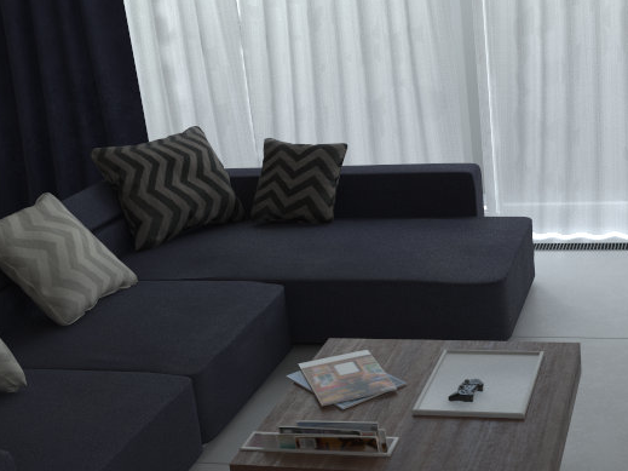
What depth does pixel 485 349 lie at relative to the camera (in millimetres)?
3208

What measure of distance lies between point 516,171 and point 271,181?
1.24 metres

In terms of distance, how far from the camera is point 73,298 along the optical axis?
391 cm

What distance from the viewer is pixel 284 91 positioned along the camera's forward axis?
18.3 feet

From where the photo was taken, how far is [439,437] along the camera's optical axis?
8.90 feet

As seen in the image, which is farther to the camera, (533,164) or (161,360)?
(533,164)

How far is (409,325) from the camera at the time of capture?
4063 mm

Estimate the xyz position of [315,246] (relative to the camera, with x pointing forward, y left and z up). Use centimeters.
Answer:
(442, -1, -4)

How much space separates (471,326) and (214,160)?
159 cm

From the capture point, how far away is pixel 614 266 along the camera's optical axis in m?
4.75

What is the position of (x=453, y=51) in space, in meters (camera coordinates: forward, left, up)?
(5.19, -0.68, 0.90)

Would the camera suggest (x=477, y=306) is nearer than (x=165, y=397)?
No

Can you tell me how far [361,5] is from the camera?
5.23m

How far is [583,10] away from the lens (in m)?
4.89

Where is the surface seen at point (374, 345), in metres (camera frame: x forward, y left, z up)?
(3.34, -0.19, -0.34)

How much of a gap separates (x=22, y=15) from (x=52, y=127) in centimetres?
61

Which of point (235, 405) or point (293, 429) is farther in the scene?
point (235, 405)

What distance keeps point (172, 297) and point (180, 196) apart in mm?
816

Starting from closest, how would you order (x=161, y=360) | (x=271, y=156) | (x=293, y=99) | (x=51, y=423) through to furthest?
(x=51, y=423)
(x=161, y=360)
(x=271, y=156)
(x=293, y=99)

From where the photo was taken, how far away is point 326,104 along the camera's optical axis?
216 inches

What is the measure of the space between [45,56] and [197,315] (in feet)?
8.25

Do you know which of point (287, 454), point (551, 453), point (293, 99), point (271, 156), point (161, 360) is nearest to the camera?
point (551, 453)

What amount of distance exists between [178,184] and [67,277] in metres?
0.99
